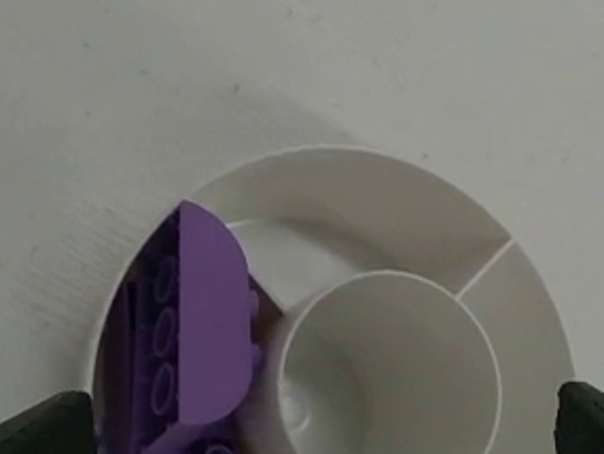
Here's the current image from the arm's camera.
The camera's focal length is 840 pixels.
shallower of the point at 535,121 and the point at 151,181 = The point at 151,181
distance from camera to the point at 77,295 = 308 millimetres
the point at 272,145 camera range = 349 millimetres
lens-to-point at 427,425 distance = 239 millimetres
